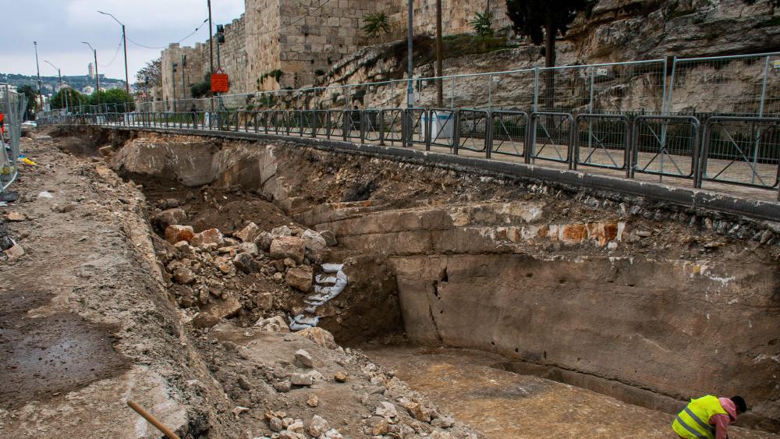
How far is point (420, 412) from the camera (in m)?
6.227
